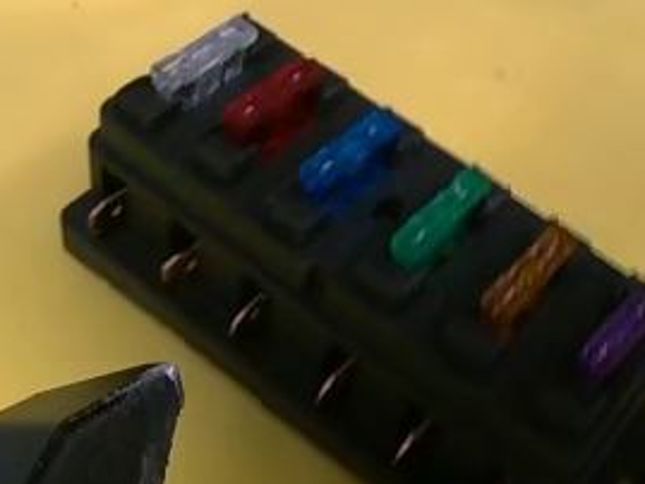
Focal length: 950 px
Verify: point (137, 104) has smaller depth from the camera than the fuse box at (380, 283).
No.
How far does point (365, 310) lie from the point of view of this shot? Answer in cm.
13.2 cm.
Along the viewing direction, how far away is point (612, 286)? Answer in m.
0.137 m.
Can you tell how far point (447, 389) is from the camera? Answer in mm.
127 mm.
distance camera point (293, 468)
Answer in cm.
14.8 cm.
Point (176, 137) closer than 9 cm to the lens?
No.
